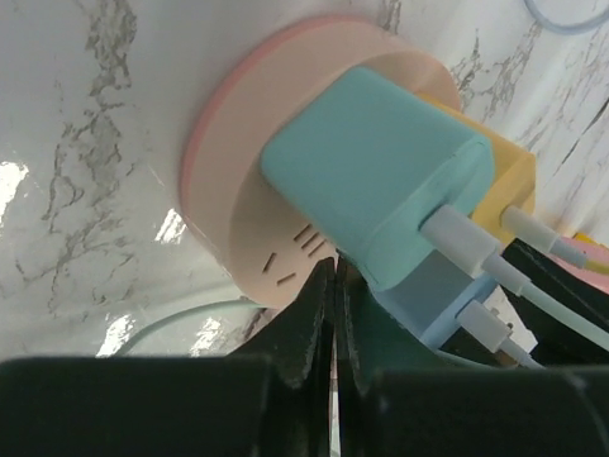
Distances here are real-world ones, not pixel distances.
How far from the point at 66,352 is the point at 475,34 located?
197 mm

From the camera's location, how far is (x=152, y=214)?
15.8cm

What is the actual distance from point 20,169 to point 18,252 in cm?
2.6

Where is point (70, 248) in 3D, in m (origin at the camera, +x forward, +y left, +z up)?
(0.148, 0.067, -0.006)

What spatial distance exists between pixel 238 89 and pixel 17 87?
5.3 centimetres

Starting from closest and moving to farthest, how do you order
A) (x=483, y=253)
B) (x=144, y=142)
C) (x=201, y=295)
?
1. (x=483, y=253)
2. (x=144, y=142)
3. (x=201, y=295)

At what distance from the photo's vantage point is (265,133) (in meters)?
0.13

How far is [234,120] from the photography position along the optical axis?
0.14 meters

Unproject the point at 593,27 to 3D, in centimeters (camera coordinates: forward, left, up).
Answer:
(25.6, -15.9, 11.1)

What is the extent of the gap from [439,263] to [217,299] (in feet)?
0.30

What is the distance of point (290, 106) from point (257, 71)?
1.8 cm

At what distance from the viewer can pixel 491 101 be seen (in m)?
0.24

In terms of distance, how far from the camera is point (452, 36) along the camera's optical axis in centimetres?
19.3

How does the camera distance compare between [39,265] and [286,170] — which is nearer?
[286,170]

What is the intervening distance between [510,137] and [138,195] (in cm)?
21.4

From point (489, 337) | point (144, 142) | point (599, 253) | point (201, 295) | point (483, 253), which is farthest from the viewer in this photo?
point (599, 253)

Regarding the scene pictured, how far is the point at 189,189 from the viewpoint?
15.4 centimetres

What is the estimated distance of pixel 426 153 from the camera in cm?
10.8

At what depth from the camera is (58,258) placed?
14.8cm

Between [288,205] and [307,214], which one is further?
[288,205]

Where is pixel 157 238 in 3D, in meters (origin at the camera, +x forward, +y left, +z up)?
(0.166, 0.048, -0.003)

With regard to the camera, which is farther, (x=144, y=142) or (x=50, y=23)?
(x=144, y=142)

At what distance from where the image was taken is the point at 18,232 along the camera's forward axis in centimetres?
13.5
